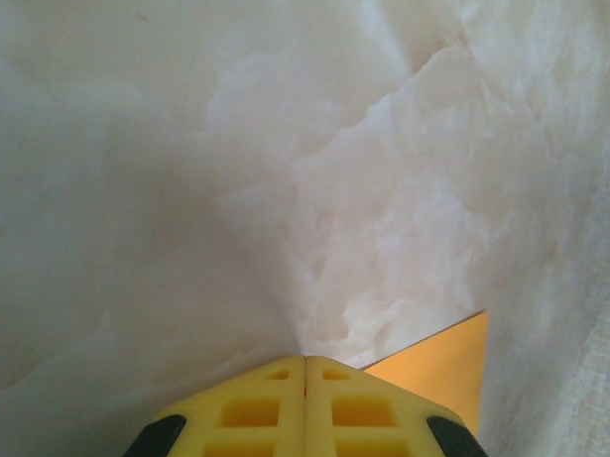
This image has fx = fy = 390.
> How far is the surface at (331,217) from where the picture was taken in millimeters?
96 millimeters
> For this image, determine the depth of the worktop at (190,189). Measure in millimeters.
72 millimeters
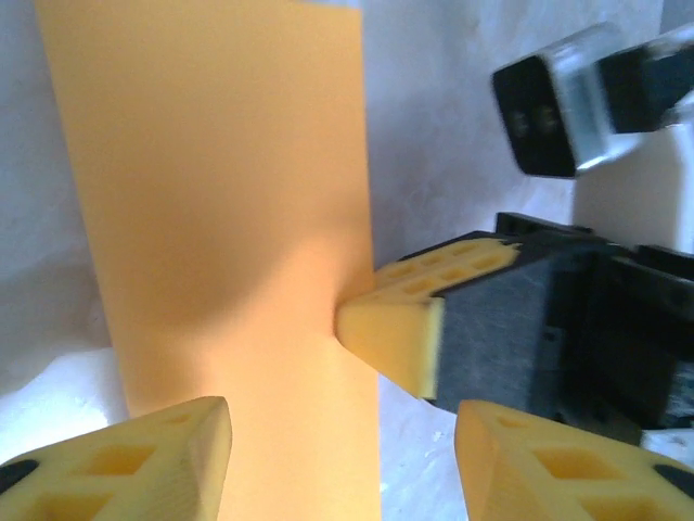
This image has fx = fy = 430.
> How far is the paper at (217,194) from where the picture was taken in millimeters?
123 millimeters
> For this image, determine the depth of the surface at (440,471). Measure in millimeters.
254 millimeters
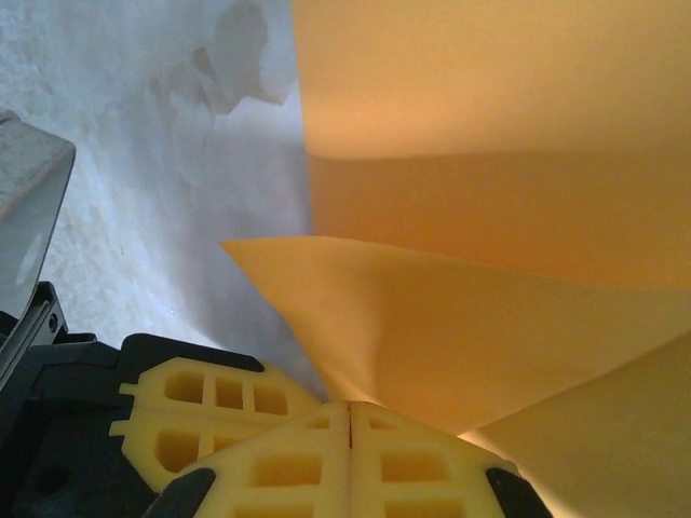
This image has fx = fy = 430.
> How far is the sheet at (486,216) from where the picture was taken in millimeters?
78 millimeters
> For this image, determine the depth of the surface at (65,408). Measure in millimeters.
96 millimeters
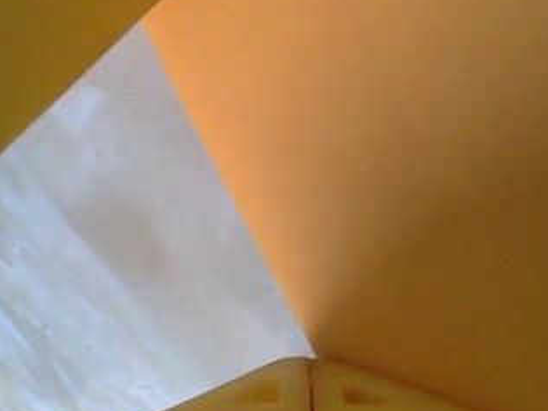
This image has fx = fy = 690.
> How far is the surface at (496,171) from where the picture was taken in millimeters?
65 millimeters
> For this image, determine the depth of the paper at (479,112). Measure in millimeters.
63 millimeters
